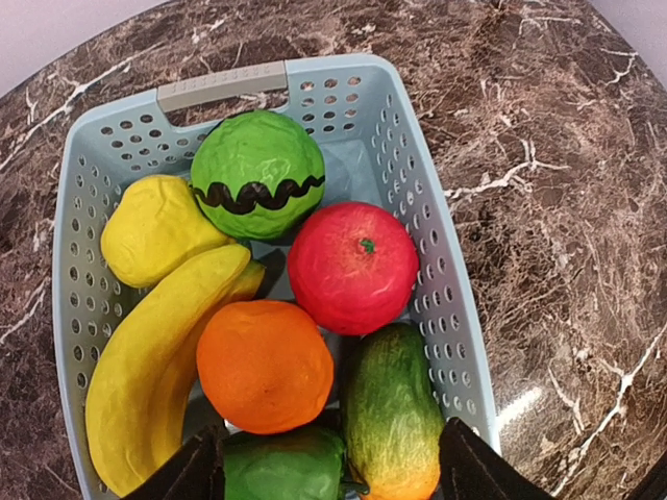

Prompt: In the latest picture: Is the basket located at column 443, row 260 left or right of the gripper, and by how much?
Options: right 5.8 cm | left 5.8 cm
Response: right 5.8 cm

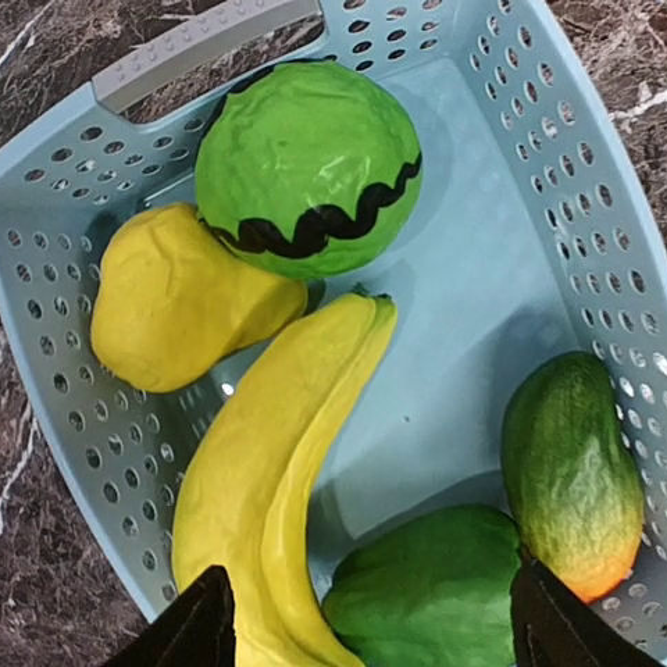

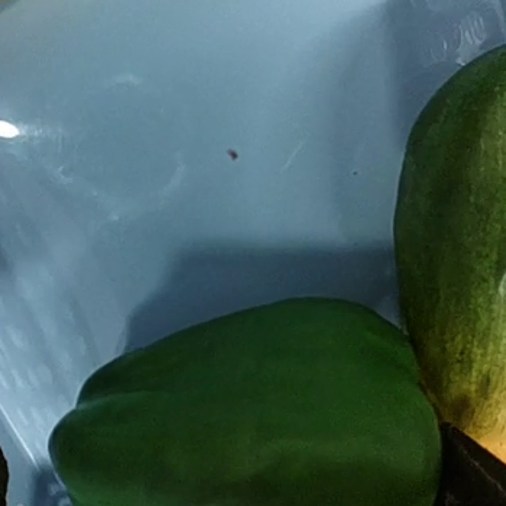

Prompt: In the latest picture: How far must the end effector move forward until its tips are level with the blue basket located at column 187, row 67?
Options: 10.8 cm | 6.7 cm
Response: 6.7 cm

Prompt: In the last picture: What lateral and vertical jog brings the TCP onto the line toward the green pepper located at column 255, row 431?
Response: right 0.7 cm / up 1.7 cm

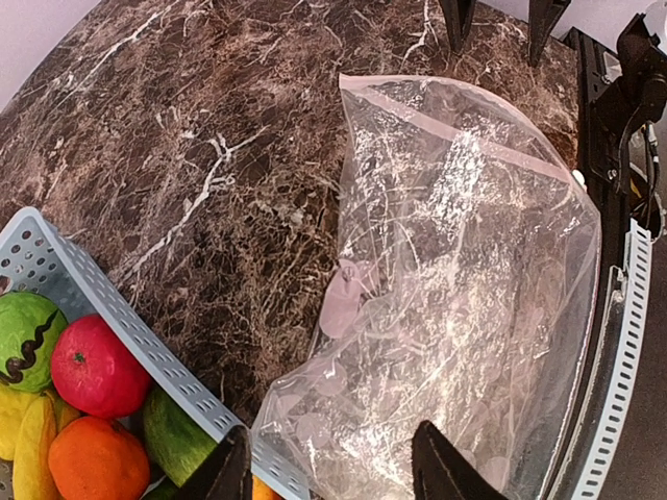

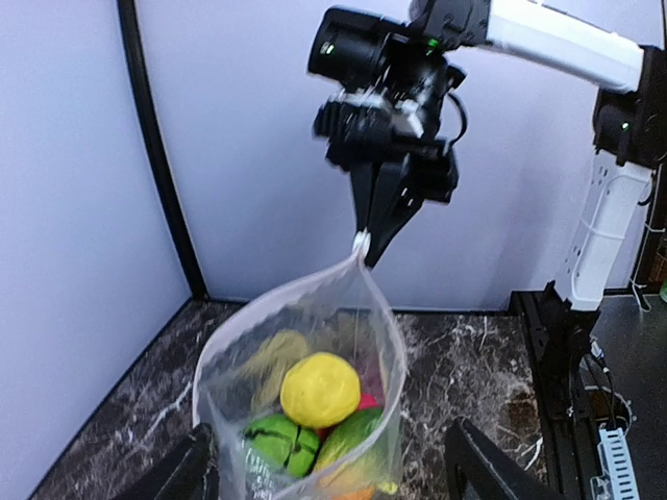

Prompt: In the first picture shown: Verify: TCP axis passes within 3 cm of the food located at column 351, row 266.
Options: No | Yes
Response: Yes

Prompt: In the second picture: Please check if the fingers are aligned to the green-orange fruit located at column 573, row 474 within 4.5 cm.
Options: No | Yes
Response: No

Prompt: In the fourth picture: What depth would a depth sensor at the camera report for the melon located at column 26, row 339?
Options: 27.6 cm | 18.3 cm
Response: 18.3 cm

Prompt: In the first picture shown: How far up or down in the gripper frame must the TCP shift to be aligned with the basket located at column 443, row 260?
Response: up 1.1 cm

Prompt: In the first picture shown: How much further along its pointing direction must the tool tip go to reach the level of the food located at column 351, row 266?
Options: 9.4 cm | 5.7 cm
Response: 9.4 cm

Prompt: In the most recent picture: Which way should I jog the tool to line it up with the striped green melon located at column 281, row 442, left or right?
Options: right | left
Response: left

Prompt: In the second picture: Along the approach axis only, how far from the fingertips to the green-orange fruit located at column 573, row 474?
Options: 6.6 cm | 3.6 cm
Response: 6.6 cm

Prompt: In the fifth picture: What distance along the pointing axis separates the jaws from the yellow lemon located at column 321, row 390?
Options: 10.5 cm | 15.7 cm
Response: 15.7 cm

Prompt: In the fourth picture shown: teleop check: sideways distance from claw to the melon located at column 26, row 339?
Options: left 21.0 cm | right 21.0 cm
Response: left 21.0 cm

